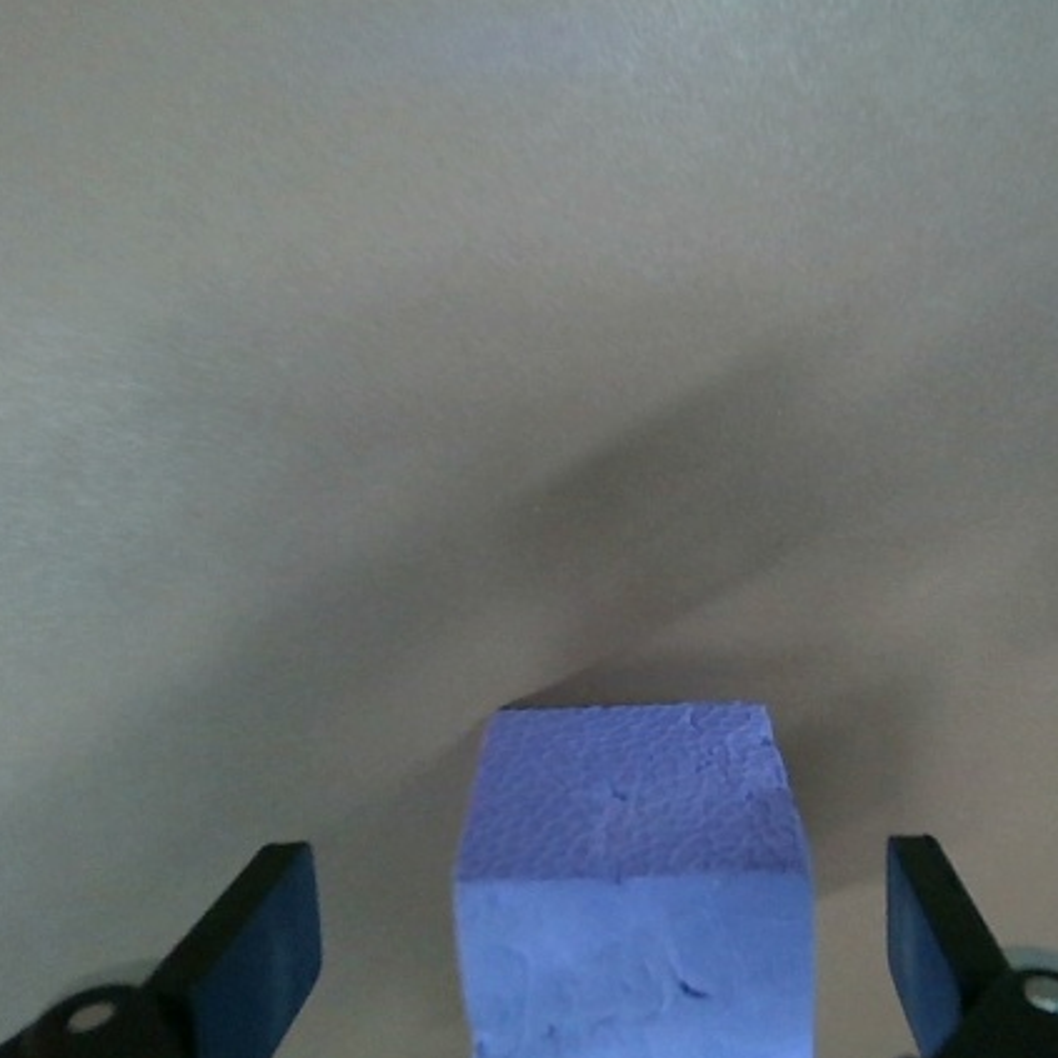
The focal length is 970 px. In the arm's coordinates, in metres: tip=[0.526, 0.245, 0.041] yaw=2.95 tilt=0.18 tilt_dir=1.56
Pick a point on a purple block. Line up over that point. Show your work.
Purple block: at (631, 894)
Where the gripper would land: (605, 851)
Error right in the picture ≈ 0.005 m
Error up in the picture ≈ 0.002 m
Picture right, in the arm's axes = (cos(yaw), sin(yaw)) = (cos(2.95), sin(2.95)) = (-0.982, 0.190)
Picture up, in the arm's axes = (-sin(yaw), cos(yaw)) = (-0.190, -0.982)
Move = error right × picture right + error up × picture up = 0.005 × (-0.982, 0.190) + 0.002 × (-0.190, -0.982) = (-0.005, -0.001) m
Goal = tip + move = (0.526, 0.245) + (-0.005, -0.001) = (0.521, 0.244) m
Distance to move = √((-0.005)² + (-0.001)²) = 0.005 m
Lined up to begin with (within 0.02 m)? 0.005 < 0.02, so yes
